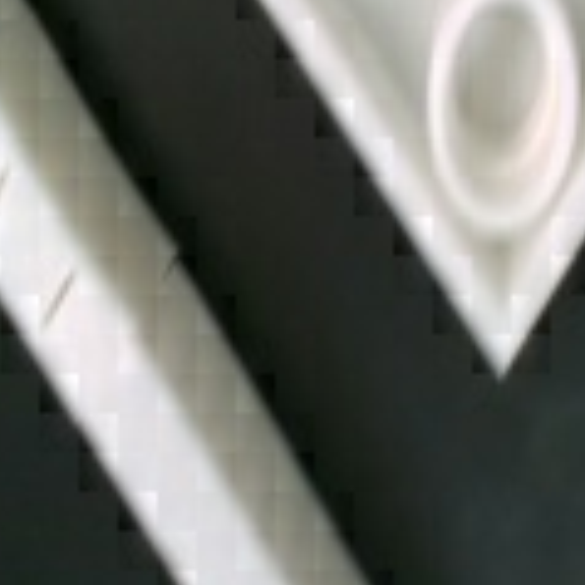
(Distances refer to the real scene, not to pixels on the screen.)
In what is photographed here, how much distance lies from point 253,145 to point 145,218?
0.104ft

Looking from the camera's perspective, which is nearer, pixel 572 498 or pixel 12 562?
pixel 572 498

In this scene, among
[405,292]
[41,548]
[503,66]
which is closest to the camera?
[503,66]

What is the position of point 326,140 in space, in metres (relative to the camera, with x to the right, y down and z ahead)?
(0.009, -0.022, 0.203)

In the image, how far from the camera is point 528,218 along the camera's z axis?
0.542 feet

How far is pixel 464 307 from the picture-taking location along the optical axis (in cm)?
17.3

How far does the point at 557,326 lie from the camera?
7.88 inches

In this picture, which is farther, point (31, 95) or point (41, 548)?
point (41, 548)

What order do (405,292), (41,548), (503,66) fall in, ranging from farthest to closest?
(41,548), (405,292), (503,66)

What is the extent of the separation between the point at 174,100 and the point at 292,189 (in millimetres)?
33

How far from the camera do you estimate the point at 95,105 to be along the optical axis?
213 mm

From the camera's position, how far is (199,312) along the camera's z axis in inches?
8.53

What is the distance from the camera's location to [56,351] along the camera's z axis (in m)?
0.199

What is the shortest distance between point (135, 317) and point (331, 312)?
0.167 feet

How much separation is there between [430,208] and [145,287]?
7.6 cm

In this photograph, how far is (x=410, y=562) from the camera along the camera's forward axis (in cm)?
22.3

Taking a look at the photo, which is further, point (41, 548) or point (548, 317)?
point (41, 548)

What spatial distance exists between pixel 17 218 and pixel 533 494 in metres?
0.139

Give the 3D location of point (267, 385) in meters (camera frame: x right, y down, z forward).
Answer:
(-0.007, 0.015, 0.221)

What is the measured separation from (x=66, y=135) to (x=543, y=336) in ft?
0.413

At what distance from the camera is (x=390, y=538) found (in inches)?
8.78

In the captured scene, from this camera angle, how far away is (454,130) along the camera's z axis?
0.573ft

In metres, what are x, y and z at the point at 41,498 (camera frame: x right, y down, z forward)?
(-0.074, 0.035, 0.244)
